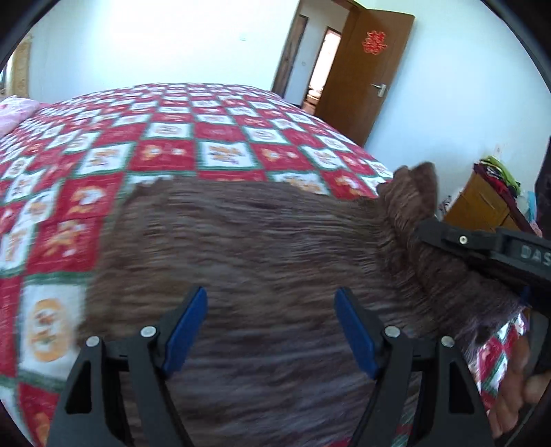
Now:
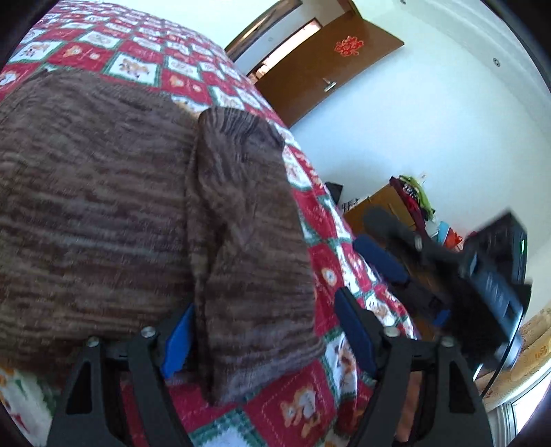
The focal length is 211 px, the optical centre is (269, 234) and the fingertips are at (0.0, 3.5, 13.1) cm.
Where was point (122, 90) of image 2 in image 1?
[240, 190]
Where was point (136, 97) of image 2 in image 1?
[260, 196]
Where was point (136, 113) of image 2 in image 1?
[270, 215]
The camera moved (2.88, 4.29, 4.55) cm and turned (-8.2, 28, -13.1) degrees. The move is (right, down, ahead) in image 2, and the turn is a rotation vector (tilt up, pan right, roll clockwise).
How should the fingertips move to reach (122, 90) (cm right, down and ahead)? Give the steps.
Same point in image 1: (240, 190)
Lens distortion: too large to triangulate
Estimated depth ≈ 13.0 cm
Right of the camera ≈ -14.3 cm
Down from the camera ≈ -14.1 cm
Offset = (right, down, depth) − fingertips = (-14.3, -14.1, 13.0) − (0.0, 3.5, 13.1) = (-14.3, -17.6, -0.1) cm
Between the fingers? no
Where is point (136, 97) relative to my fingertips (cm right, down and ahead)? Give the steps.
Same point in image 1: (260, 196)
Lens distortion: too large to triangulate
Estimated depth ≈ 13.9 cm
Right of the camera ≈ -12.7 cm
Down from the camera ≈ -13.1 cm
Offset = (right, down, depth) − fingertips = (-12.7, -13.1, 13.9) − (0.0, 3.5, 13.1) = (-12.7, -16.6, 0.8) cm
Between the fingers? no
